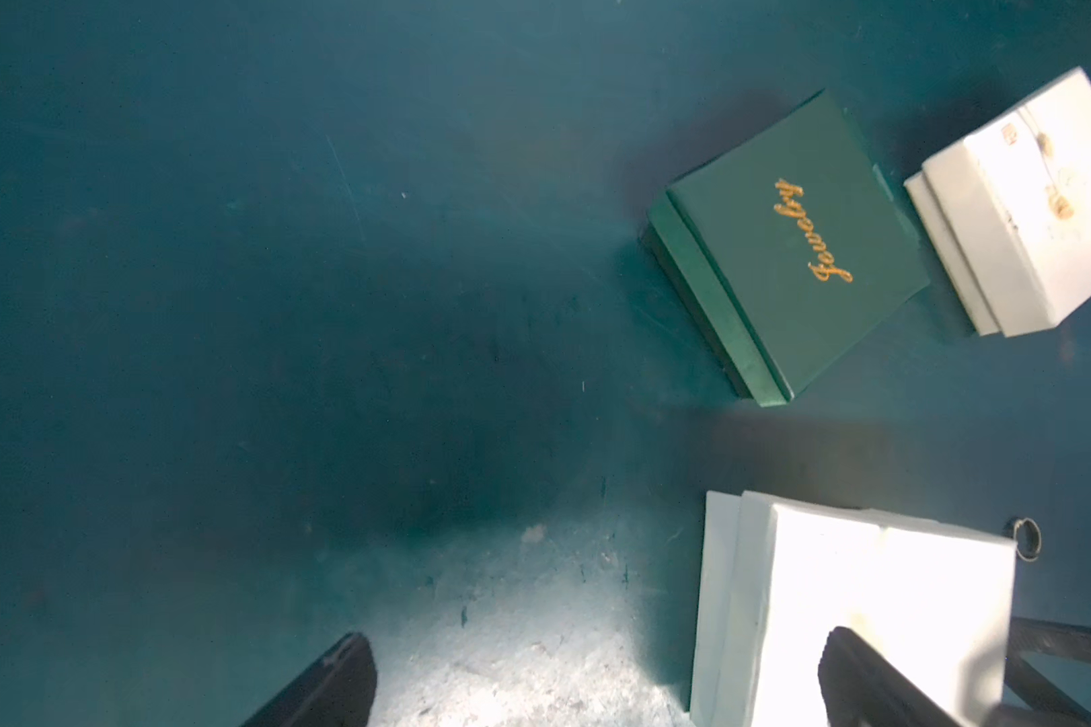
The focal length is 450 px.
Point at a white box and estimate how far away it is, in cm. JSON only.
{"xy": [1036, 196], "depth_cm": 19.6}
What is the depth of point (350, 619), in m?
0.152
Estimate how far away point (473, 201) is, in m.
0.174
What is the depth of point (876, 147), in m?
0.223
